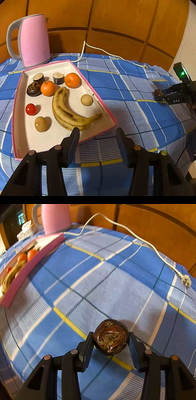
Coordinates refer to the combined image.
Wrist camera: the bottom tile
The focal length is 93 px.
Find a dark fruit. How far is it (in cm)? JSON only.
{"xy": [111, 337], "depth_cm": 10.2}
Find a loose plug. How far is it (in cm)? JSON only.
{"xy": [186, 280], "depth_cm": 19.7}
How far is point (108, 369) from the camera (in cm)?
11.5
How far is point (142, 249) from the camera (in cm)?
23.9
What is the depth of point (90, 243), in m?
0.234
